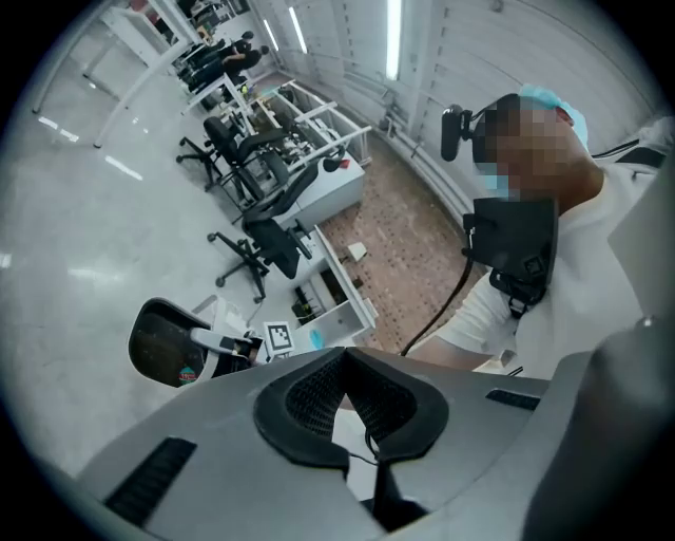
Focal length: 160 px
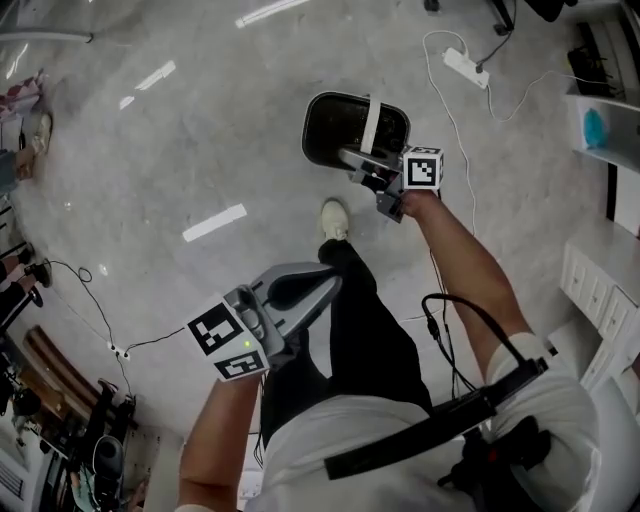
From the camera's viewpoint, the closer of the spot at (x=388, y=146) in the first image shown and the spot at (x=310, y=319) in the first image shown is the spot at (x=310, y=319) in the first image shown.
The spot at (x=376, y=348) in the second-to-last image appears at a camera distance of 1.91 metres.
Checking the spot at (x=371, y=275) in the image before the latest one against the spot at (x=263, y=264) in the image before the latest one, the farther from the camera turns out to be the spot at (x=371, y=275) in the image before the latest one.
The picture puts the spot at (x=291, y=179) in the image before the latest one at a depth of 1.77 metres.
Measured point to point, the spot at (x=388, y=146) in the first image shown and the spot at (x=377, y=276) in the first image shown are 2.28 metres apart.
